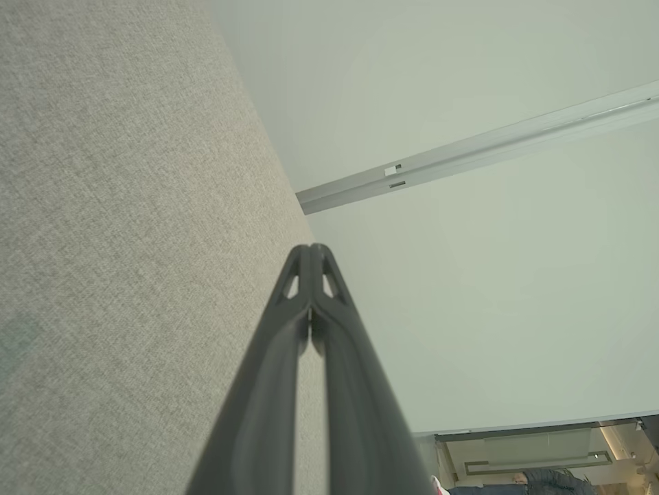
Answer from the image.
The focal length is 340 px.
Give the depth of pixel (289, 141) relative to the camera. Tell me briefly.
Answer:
The range from the camera to pixel (289, 141) is 71.5 centimeters.
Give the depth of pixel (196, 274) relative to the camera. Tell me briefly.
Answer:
The range from the camera to pixel (196, 274) is 21.0 centimeters.
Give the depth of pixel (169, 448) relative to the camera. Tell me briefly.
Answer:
The range from the camera to pixel (169, 448) is 16.7 centimeters.
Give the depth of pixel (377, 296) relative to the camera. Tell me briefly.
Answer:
The range from the camera to pixel (377, 296) is 93.8 centimeters.
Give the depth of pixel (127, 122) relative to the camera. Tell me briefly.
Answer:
The range from the camera to pixel (127, 122) is 18.1 centimeters.
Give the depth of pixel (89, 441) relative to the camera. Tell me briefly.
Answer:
The range from the camera to pixel (89, 441) is 13.2 centimeters.
